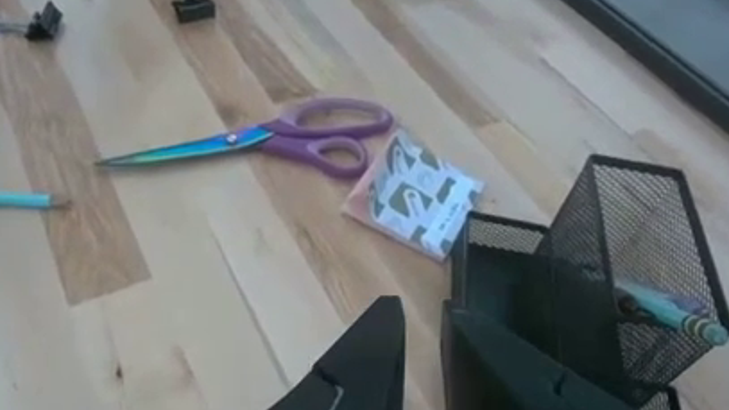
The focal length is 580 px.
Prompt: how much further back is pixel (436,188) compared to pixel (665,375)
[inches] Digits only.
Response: 5.1

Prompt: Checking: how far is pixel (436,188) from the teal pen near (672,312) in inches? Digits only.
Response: 7.7

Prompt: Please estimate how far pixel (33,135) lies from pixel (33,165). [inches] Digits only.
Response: 1.2

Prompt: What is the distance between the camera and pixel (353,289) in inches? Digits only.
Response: 14.0

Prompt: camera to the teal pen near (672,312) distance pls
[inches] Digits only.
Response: 9.2

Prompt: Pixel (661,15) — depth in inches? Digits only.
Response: 101.2

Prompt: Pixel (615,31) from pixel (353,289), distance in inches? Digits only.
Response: 16.4

